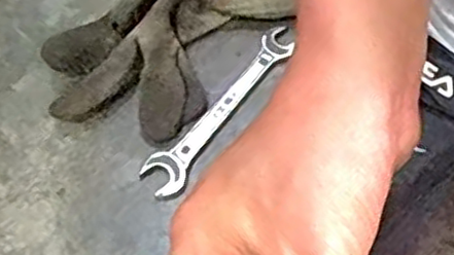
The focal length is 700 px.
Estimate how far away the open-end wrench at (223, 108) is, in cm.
47.4
